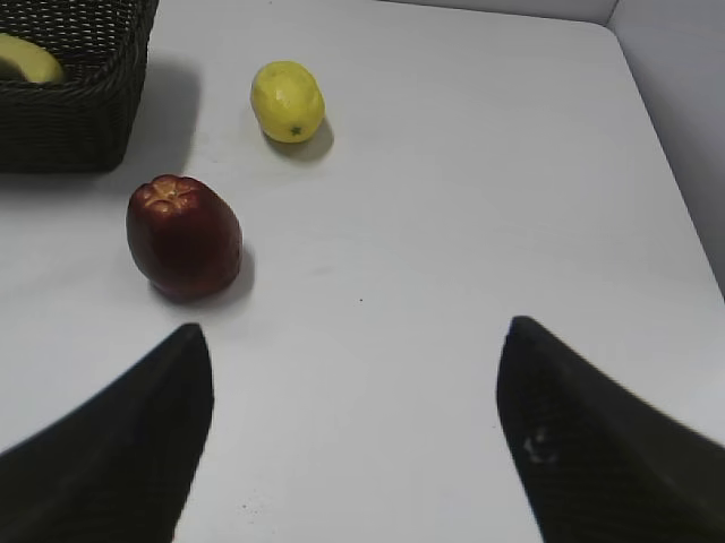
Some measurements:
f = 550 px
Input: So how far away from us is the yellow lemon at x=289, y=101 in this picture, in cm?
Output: 43.8 centimeters
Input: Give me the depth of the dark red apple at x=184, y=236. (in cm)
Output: 34.0 centimeters
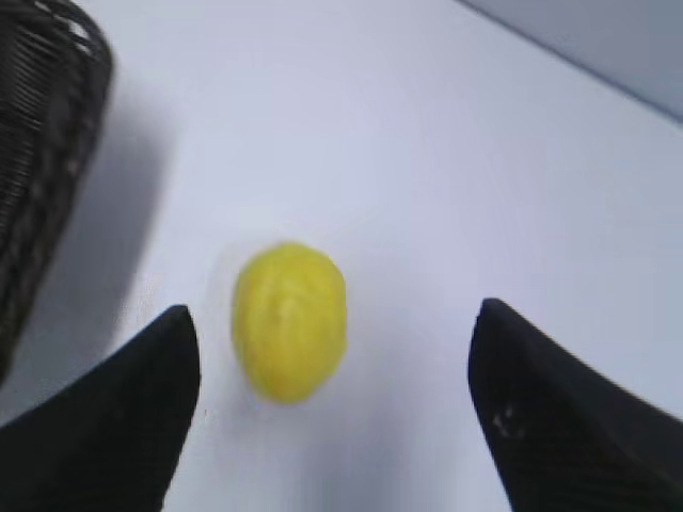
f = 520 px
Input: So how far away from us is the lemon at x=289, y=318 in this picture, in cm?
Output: 23.8 centimeters
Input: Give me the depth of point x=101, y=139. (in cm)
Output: 27.7 centimeters
